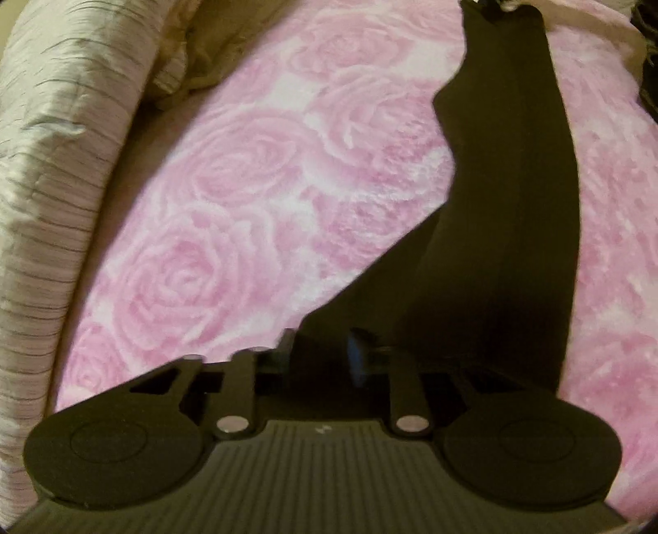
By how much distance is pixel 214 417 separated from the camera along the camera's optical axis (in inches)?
2.48

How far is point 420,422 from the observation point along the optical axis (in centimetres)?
6.2

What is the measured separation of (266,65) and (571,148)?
0.28m

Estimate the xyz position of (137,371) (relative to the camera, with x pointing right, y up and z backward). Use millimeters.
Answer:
(-135, -69, -180)

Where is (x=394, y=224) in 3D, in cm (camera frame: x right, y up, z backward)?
(3.8, 2.9, -17.3)

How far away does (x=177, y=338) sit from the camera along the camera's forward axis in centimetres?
18.1

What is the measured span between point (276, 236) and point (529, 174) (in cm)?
16.1

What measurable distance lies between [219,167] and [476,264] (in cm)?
19.4

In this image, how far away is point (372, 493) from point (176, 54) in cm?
35.2

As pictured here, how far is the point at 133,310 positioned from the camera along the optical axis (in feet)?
0.65

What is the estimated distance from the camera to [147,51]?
0.635ft

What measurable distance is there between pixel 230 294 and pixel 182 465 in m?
0.14

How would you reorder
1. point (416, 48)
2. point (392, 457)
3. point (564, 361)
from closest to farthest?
point (392, 457), point (564, 361), point (416, 48)

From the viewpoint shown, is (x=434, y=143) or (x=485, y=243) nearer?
(x=485, y=243)

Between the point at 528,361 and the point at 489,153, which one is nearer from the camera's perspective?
the point at 528,361

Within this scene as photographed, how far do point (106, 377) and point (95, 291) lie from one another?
0.261 ft

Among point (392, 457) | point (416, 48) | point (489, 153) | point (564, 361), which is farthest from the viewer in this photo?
point (416, 48)

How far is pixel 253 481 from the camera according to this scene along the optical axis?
0.154 ft

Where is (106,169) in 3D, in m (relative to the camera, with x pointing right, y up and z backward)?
(-0.205, 0.097, -0.217)

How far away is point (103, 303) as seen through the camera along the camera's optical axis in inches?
8.21

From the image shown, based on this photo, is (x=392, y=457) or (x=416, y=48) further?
(x=416, y=48)

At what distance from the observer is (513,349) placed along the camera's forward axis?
0.407ft

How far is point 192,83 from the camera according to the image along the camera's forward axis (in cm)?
26.3
